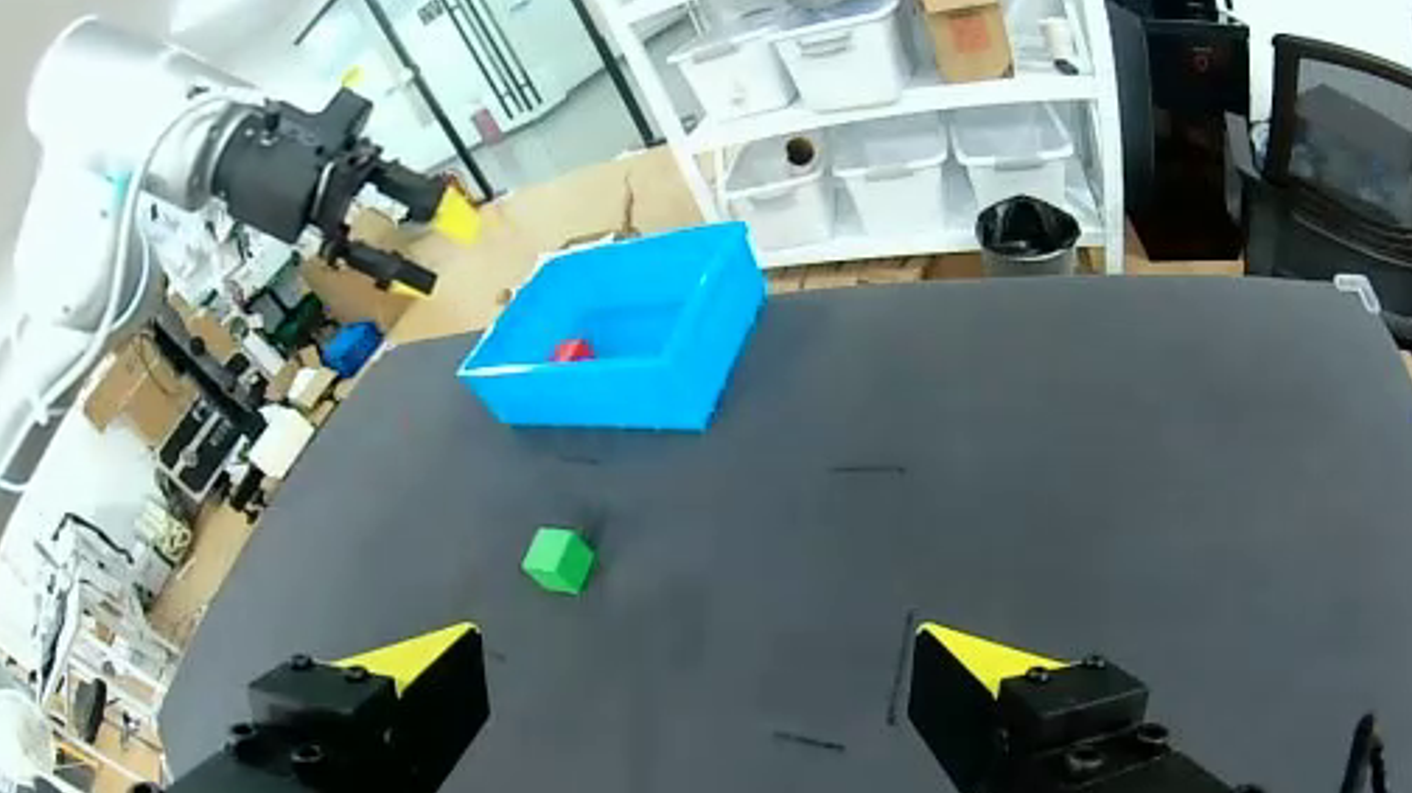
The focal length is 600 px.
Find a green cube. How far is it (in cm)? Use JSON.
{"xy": [561, 561], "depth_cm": 34.8}
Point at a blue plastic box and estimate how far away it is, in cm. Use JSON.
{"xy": [612, 385], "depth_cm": 40.7}
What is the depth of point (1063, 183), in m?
1.19
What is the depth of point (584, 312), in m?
0.59
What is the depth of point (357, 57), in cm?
320.7
